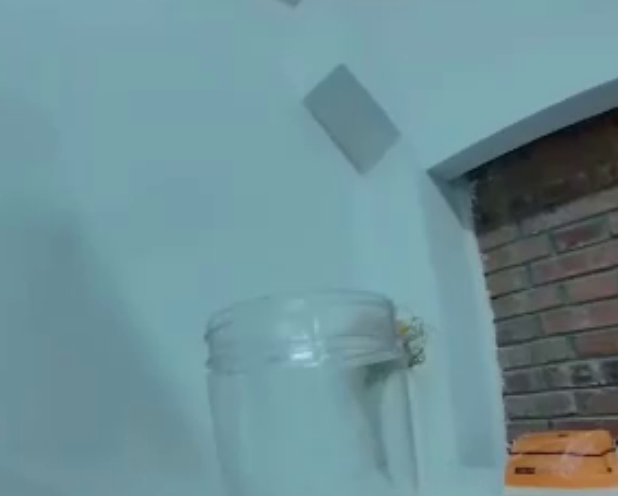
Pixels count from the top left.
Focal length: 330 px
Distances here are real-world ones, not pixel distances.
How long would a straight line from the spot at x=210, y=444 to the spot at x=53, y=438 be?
Approx. 8.8 in
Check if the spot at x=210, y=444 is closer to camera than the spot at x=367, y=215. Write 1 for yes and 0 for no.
1
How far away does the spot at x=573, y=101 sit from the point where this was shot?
Approx. 21.1 in
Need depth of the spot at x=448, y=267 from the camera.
Approx. 26.4 in
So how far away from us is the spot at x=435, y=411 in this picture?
Approx. 19.9 in
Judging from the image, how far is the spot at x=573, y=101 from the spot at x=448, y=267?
Approx. 16.2 in
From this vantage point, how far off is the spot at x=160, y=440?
Approx. 15.6 in
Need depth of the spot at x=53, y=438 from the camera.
Approx. 12.8 in
